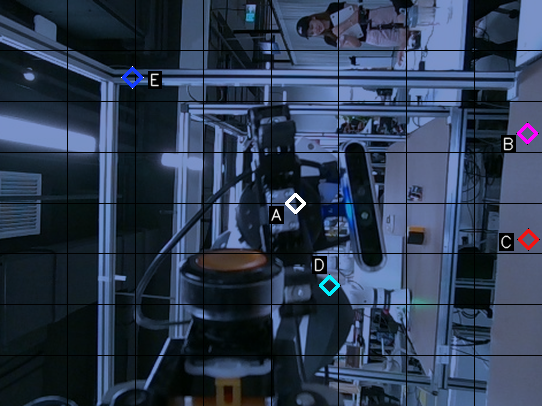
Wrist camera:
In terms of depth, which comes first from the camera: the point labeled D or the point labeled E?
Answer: The point labeled D
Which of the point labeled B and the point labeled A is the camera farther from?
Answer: The point labeled B
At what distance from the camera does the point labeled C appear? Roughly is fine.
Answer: 105 centimeters
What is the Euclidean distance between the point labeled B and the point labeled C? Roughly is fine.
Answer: 26 centimeters
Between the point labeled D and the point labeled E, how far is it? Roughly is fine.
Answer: 119 centimeters
